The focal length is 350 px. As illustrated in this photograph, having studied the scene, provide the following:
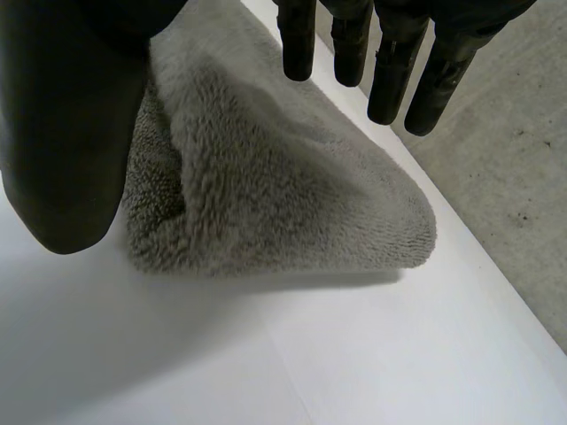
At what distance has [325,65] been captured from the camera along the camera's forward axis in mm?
640

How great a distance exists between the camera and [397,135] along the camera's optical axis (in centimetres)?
66.6

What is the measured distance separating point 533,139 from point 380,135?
0.758 ft

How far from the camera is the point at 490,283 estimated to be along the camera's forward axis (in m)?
0.496

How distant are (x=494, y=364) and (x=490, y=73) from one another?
45.8cm

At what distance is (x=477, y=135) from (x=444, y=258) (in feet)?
0.883

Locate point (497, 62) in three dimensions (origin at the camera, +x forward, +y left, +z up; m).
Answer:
(0.563, -0.353, 0.240)

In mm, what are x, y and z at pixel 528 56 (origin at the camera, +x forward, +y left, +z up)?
(537, -386, 239)

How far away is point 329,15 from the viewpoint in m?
0.752

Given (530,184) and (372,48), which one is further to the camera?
(372,48)

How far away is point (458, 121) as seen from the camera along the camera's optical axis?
60.2 centimetres

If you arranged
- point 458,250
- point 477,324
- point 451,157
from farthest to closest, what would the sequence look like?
point 451,157
point 458,250
point 477,324

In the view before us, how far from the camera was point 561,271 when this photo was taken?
1.710 ft

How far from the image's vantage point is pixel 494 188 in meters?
0.571

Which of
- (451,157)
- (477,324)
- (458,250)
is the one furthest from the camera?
(451,157)

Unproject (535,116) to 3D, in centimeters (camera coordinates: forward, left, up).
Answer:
(53.4, -39.4, 14.4)

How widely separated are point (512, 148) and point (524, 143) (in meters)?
0.016

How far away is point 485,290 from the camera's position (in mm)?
465

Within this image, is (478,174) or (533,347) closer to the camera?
(533,347)

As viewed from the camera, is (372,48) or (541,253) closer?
(541,253)

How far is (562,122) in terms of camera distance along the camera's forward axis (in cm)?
51.5

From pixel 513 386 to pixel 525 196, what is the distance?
1.048ft

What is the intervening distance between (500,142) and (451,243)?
208 millimetres
